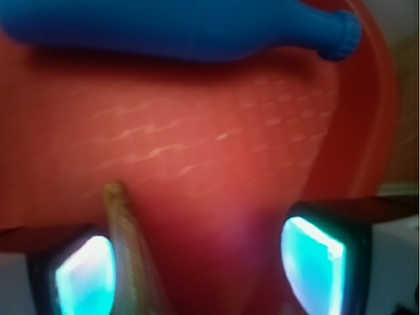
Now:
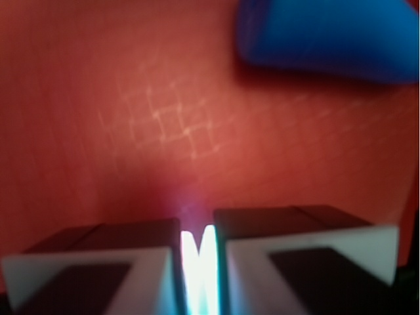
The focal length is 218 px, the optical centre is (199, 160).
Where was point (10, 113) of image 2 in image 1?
out of view
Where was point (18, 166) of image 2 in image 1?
out of view
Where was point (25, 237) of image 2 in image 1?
out of view
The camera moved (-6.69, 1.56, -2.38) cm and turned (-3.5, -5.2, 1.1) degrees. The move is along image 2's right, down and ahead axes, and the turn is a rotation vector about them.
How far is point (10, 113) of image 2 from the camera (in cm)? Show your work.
Match in image 1: out of view, so can't triangulate
Depth by eye ≈ 7.5 cm
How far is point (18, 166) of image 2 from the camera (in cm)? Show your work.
Match in image 1: out of view, so can't triangulate
Depth by eye ≈ 7.5 cm
